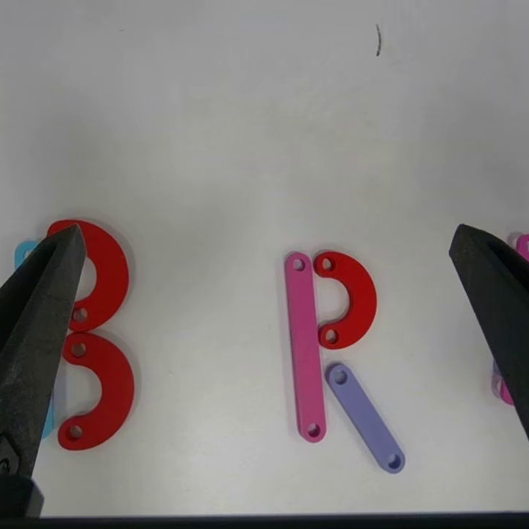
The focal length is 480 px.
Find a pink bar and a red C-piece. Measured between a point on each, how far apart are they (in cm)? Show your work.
Pink bar: pixel (300, 283), depth ≈ 33.3 cm
Red C-piece: pixel (339, 267), depth ≈ 34.2 cm
Gap in the image plane ≈ 3.2 cm
Depth gap = 34.2 - 33.3 = 0.9 cm
Total distance = sqrt(gap in the image plane^2 + depth gap^2) = sqrt(3.2^2 + 0.9^2) = 3.3 cm
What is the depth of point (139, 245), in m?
0.32
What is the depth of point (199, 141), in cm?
33.7
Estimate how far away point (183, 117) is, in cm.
33.7
